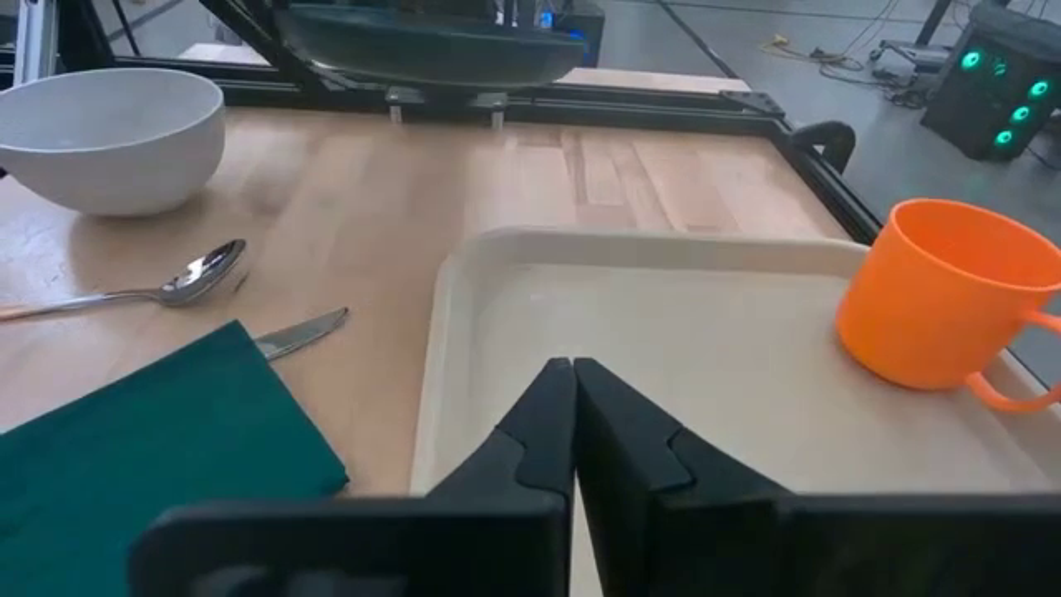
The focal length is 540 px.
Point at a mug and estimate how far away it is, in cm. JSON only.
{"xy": [955, 281], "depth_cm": 27.5}
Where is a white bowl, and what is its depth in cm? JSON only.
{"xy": [111, 133], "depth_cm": 42.8}
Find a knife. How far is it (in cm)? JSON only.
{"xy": [289, 339], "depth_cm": 32.0}
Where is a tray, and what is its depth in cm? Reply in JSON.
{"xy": [698, 312], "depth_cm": 36.8}
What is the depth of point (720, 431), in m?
0.293
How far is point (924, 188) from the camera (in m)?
2.384
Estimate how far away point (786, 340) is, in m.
0.353
